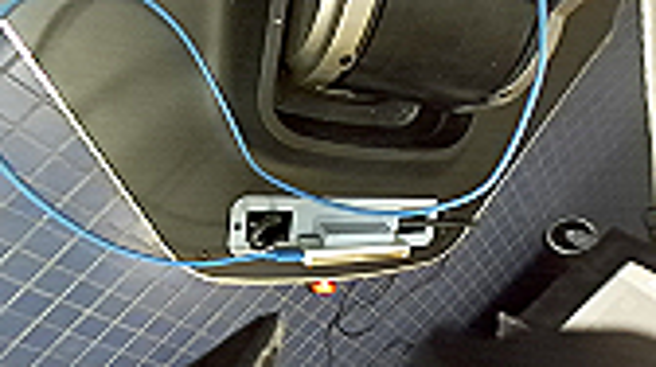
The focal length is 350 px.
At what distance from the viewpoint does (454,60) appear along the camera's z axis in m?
0.226

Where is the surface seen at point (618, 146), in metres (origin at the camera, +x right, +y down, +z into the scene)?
(0.935, -0.147, 1.101)

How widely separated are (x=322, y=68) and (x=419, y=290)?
884mm

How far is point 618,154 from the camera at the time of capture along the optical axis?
44.04 inches

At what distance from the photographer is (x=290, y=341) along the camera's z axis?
83.9 centimetres

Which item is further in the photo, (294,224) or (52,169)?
(52,169)

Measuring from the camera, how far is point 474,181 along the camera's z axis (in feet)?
1.277

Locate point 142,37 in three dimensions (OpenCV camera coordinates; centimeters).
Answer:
(-11.5, -9.9, 22.0)

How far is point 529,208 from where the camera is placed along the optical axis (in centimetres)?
104.2

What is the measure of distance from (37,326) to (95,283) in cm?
11.2

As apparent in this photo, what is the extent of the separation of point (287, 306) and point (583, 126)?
3.151 ft

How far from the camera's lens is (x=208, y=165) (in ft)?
0.866

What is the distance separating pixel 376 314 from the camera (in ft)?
3.074

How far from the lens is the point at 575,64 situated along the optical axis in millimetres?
408

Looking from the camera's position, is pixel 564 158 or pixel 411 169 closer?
pixel 411 169

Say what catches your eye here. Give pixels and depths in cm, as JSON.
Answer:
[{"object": "dark small-tiled floor", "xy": [87, 283], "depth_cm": 58.8}]

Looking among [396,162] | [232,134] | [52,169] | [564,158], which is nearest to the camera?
[232,134]

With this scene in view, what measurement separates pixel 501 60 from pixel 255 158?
0.614ft
